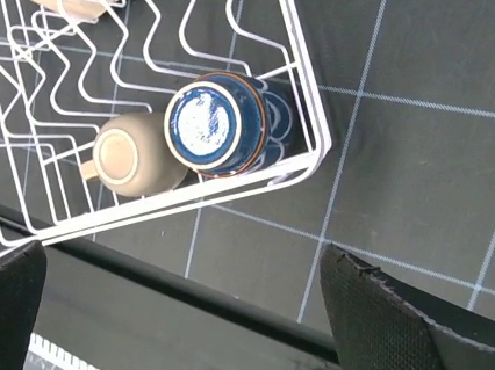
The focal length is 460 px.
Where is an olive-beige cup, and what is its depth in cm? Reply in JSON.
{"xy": [135, 164], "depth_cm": 32.3}
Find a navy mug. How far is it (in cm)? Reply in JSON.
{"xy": [228, 122], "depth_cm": 25.4}
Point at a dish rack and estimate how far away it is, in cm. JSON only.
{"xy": [55, 139], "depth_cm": 46.4}
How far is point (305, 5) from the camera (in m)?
0.328
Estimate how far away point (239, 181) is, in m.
0.290
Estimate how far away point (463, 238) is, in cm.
29.4
